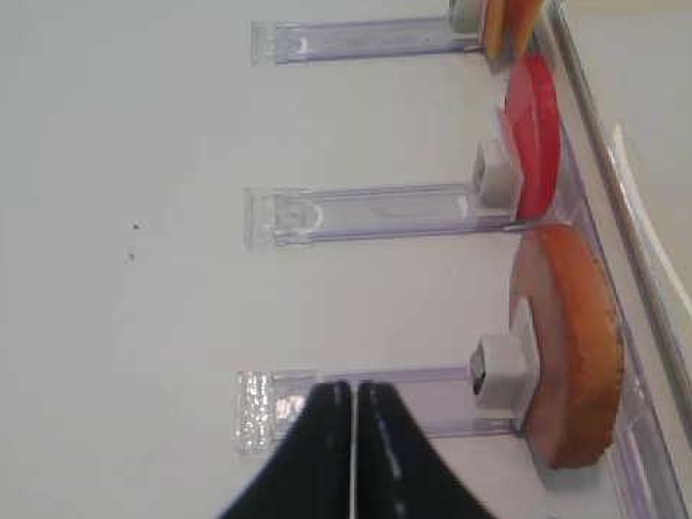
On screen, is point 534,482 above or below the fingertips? Below.
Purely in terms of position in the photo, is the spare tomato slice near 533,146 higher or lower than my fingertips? Higher.
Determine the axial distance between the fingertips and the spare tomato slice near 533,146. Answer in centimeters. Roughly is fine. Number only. 24
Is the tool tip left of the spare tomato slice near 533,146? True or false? True.
